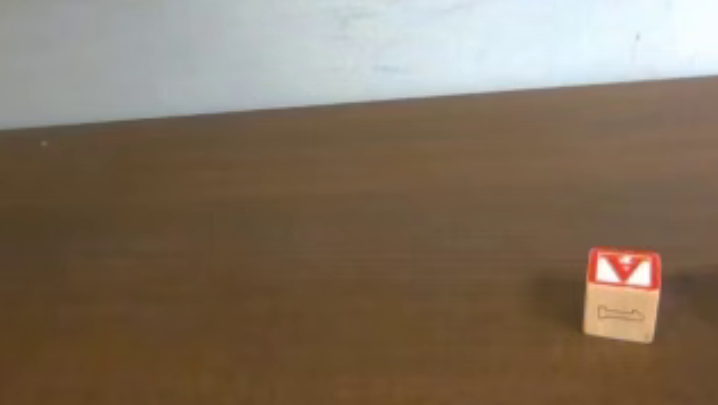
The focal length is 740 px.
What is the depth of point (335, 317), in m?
0.389
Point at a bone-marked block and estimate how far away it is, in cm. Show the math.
Position in the image: (621, 278)
Edge pixels: (619, 338), (625, 252)
Size in pixels = √((625 − 619)² + (338 − 252)²) = 86 px
Real size ≈ 4.0 cm
Distance = focal length × real size / size in pixels = 740 × 4.0 / 86 = 34.4 cm
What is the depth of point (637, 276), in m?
0.331
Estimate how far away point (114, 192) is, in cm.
55.4
